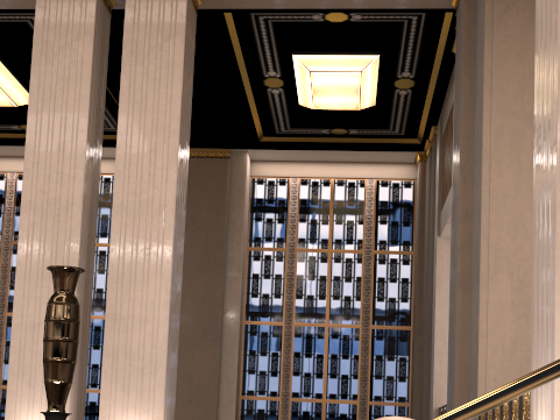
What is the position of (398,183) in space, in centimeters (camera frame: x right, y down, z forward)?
(211, -46, 1861)

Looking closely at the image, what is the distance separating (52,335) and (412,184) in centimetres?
1031

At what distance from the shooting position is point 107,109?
1685 cm

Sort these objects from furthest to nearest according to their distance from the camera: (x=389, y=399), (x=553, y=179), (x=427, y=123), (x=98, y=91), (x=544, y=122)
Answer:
(x=389, y=399), (x=427, y=123), (x=98, y=91), (x=544, y=122), (x=553, y=179)

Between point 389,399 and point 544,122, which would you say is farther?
point 389,399

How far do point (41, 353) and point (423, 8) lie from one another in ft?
19.5

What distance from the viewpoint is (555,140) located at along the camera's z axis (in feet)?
18.1

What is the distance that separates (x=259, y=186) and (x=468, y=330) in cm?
864

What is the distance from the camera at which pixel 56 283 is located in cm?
964

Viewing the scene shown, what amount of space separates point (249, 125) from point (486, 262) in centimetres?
746

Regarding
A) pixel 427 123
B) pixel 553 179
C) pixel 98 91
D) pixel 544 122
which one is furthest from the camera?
pixel 427 123

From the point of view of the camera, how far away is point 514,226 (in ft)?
33.2

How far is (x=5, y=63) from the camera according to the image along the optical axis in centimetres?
1498

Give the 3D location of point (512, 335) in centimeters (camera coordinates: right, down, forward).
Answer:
(223, 121, 989)

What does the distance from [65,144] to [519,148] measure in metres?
4.84

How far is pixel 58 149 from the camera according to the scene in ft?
37.3

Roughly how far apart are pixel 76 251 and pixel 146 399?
1.80 metres

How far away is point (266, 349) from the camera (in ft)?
59.3

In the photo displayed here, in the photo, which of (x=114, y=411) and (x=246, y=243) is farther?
(x=246, y=243)

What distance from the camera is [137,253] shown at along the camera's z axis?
11048 millimetres

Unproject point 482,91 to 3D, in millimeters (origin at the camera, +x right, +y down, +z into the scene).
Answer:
(2018, -1169, 10566)

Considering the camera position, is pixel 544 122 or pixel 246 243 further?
pixel 246 243

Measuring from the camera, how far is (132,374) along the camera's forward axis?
10747 mm
